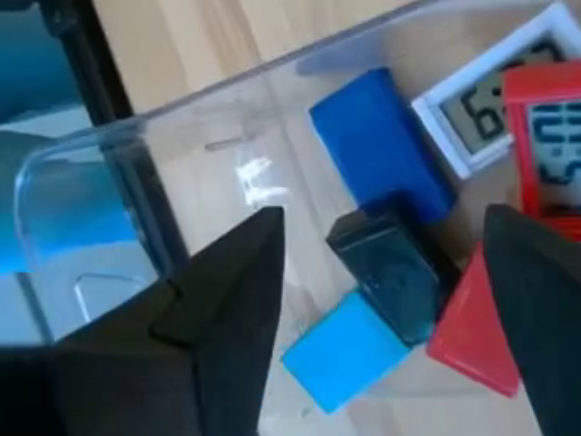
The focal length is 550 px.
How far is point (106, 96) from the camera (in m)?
0.306
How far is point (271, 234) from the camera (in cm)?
9.1
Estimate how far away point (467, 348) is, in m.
0.199
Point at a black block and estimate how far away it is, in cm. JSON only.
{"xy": [387, 269], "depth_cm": 21.3}
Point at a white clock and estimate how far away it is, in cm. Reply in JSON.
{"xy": [486, 104], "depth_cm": 19.7}
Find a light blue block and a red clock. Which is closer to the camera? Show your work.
Light blue block: pixel (345, 348), depth ≈ 24.5 cm
Red clock: pixel (569, 152), depth ≈ 17.3 cm
Compare the depths: 17.3 < 24.5
Answer: red clock
